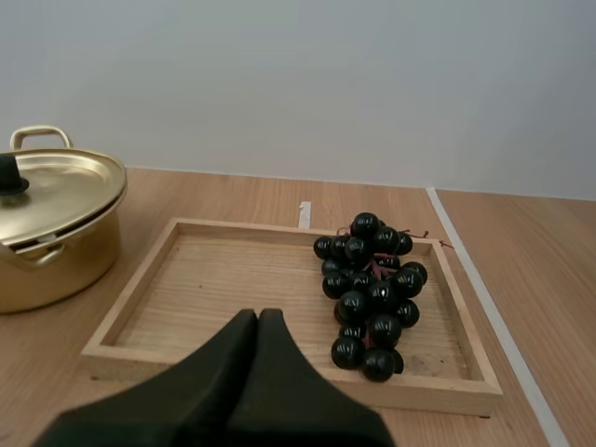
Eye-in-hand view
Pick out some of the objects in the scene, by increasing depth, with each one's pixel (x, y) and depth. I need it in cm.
gold metal pot: [60, 224]; 24.7 cm
black grape bunch: [363, 269]; 28.1 cm
wooden tray: [196, 275]; 31.0 cm

